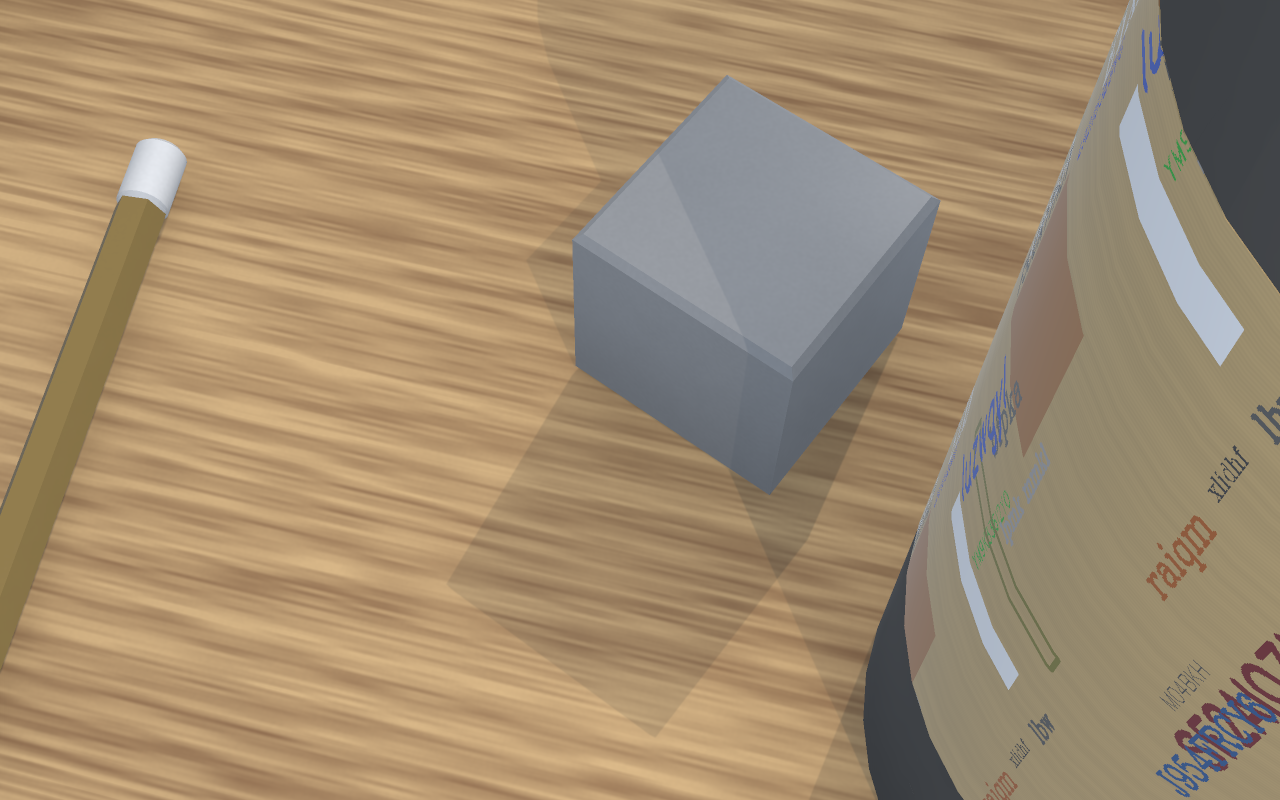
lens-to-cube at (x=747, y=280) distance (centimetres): 24.6
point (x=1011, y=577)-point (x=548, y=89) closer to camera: point (x=1011, y=577)
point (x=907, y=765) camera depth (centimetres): 22.8
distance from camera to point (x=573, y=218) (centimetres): 29.9
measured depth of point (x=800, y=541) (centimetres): 27.0
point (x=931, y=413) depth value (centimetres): 28.2
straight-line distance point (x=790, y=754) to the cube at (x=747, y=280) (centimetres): 7.2
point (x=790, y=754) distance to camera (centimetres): 25.2
